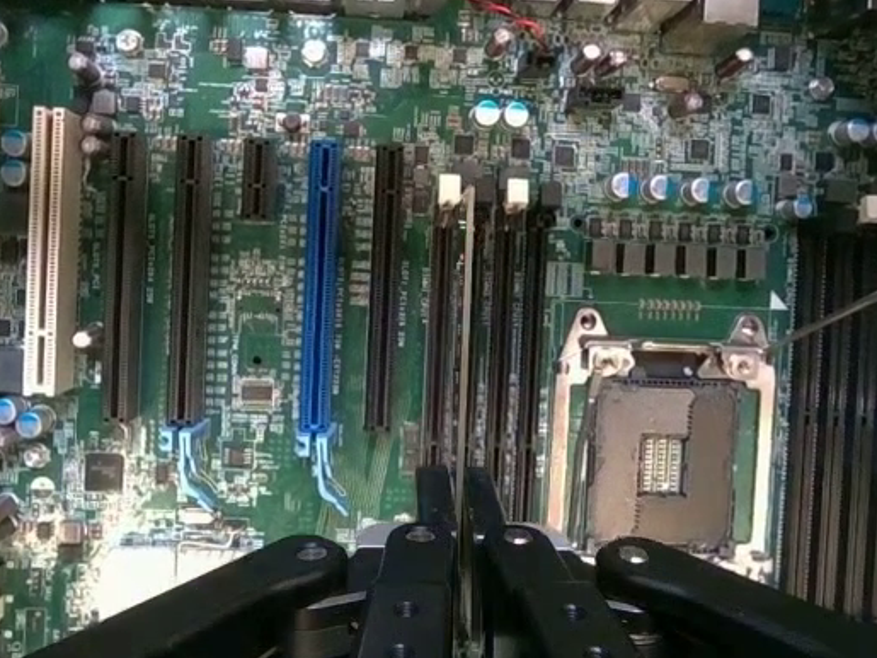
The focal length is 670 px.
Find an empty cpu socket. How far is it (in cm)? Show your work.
Location: (659, 455)
Edges: (552, 428), (771, 438)
Apparent size = √((771 - 552)² + (438 - 428)²) = 219 px
Physical size ≈ 7.6 cm
Depth = focal length · physical size / apparent size = 670 · 7.6 / 219 = 23.3 cm
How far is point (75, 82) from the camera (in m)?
0.210
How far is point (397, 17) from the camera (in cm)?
21.6
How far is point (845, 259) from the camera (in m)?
0.222
